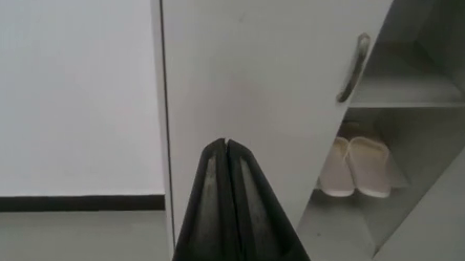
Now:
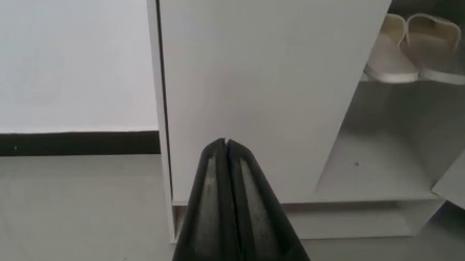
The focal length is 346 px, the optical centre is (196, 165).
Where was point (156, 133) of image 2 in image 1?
[162, 196]
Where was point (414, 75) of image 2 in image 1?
[350, 191]
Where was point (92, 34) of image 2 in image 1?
[114, 132]
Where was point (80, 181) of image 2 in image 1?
[100, 235]
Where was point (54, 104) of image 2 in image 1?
[80, 176]
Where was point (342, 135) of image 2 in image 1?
[309, 207]
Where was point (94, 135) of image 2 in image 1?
[112, 198]
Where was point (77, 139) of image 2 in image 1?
[97, 200]
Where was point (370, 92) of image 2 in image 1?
hidden
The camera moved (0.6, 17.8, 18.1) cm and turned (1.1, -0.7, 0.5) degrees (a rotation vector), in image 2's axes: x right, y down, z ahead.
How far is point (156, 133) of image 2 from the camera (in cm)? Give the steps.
In image 1: (162, 196)
Lens distortion: small
Without the rotation = (162, 196) rotated by (-1.1, 0.7, -0.5) degrees = (167, 203)
Parallax in y = 203 − 133 = 70 px
Pixels from centre = 203 − 165 = 38 px
Depth = (focal length × move down − pixels from centre × move ahead) / parallax = (346 × 17.8 − 38 × 18.1) / 70 = (6158.8 − 687.8) / 70 = 5471 / 70 = 78.2 cm
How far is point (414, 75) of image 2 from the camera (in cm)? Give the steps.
In image 1: (350, 191)
Lens distortion: small
Without the rotation = (350, 191) rotated by (-1.1, 0.7, -0.5) degrees = (356, 196)
Parallax in y = 196 − 75 = 121 px
Pixels from centre = 196 − 165 = 31 px
Depth = (focal length × move down − pixels from centre × move ahead) / parallax = (346 × 17.8 − 31 × 18.1) / 121 = (6158.8 − 561.1) / 121 = 5597.7 / 121 = 46.3 cm
